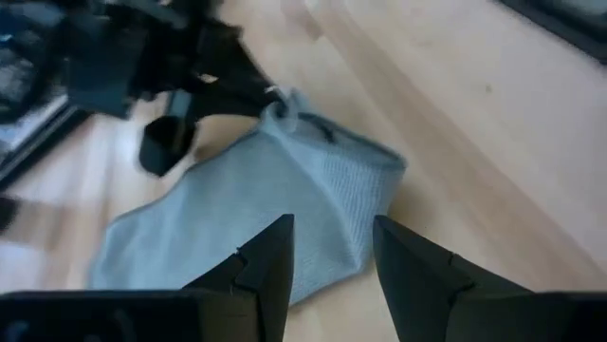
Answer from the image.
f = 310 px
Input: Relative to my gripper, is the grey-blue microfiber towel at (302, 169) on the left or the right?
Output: Left.
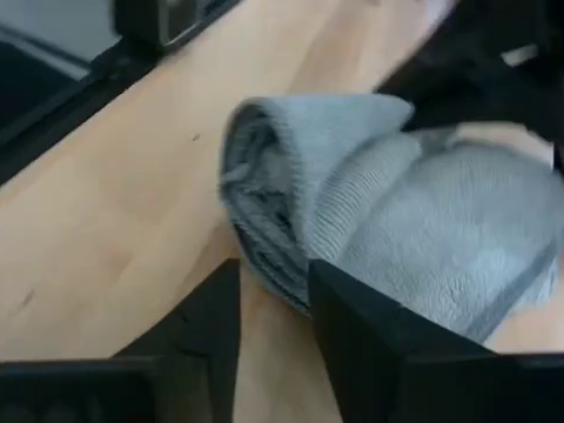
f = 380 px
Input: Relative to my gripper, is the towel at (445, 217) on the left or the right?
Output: Right.
